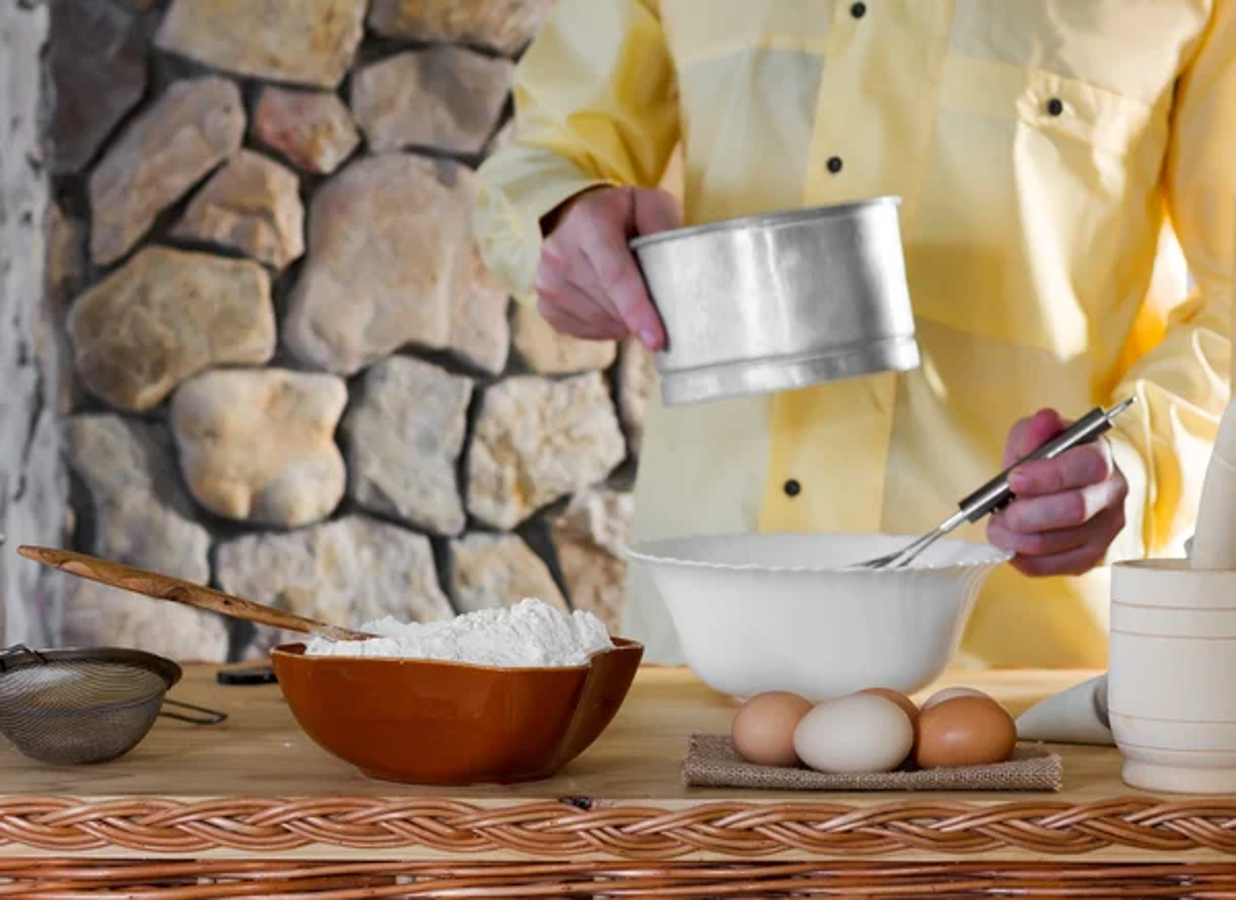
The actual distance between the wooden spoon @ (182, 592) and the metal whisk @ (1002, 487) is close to 0.5 m.
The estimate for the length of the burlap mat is 0.2 m.
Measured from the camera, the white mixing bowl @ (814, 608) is 1.3 m away.
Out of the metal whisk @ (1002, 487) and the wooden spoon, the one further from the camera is the metal whisk.
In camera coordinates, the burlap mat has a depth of 1.1 m.
